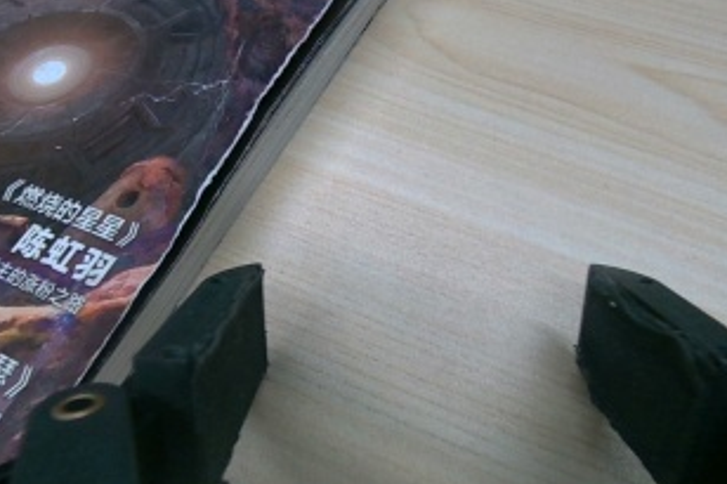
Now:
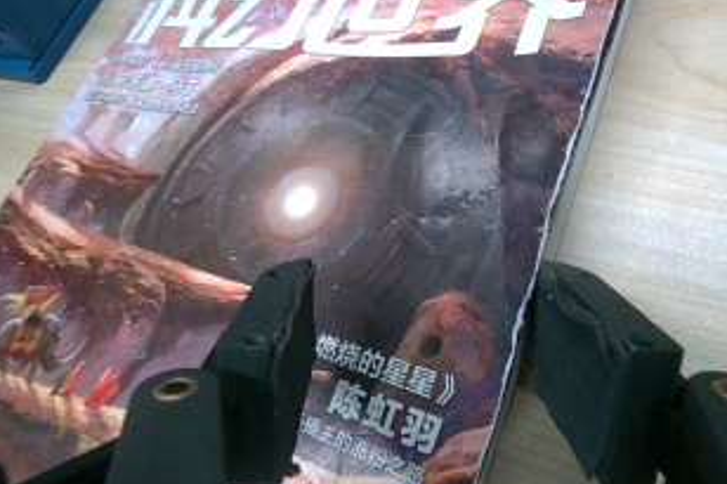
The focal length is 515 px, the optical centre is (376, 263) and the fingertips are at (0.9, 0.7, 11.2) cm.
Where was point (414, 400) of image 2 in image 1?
[96, 242]
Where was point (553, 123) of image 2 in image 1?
[286, 38]
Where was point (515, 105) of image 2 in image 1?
[265, 22]
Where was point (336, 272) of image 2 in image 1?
[62, 135]
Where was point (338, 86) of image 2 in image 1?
out of view
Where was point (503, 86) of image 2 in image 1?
[261, 7]
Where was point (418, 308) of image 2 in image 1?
[128, 168]
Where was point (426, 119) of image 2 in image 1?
[188, 23]
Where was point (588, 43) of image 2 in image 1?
out of view
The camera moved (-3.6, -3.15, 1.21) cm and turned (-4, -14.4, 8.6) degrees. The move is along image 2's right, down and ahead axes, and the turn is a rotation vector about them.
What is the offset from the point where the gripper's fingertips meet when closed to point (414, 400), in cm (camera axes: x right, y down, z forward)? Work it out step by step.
Same point in image 1: (96, 242)
Lens distortion: small
Corrected for the turn = (96, 242) rotated by (4, 14.4, -8.6) degrees = (243, 239)
Disparity in x = 243 - 414 = -171 px
Pixels from centre = 243 - 376 = -133 px
Depth = (focal length × move right - pixels from centre × move ahead) / disparity = (515 × (-3.6) - (-133) × 1.21) / (-171) = (-1854 - (-160.93)) / (-171) = -1693.07 / (-171) = 9.9 cm
Right of the camera = (x - centre x) × depth / focal length = (414 - 376) × 9.9 / 515 = 0.7 cm
Down from the camera = (y - centre y) × depth / focal length = (400 - 263) × 9.9 / 515 = 2.6 cm
Offset = (right, down, depth) - fingertips = (0.7, 2.6, 9.9) - (0.9, 0.7, 11.2) = (-0.2, 1.9, -1.3) cm
Would the fingertips close on that exact spot? maybe
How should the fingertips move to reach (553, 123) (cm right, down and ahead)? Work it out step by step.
Same point in image 1: (286, 38)
Lens distortion: small
Corrected for the turn = (286, 38) rotated by (4, 14.4, -8.6) degrees = (379, 6)
Disparity in x = 379 - 553 = -174 px
Pixels from centre = 379 - 376 = 3 px
Depth = (focal length × move right - pixels from centre × move ahead) / disparity = (515 × (-3.6) - 3 × 1.21) / (-174) = (-1854 - 3.63) / (-174) = -1857.63 / (-174) = 10.7 cm
Right of the camera = (x - centre x) × depth / focal length = (553 - 376) × 10.7 / 515 = 3.7 cm
Down from the camera = (y - centre y) × depth / focal length = (123 - 263) × 10.7 / 515 = -2.9 cm
Offset = (right, down, depth) - fingertips = (3.7, -2.9, 10.7) - (0.9, 0.7, 11.2) = (2.8, -3.6, -0.5) cm
Would the fingertips close on that exact spot? no
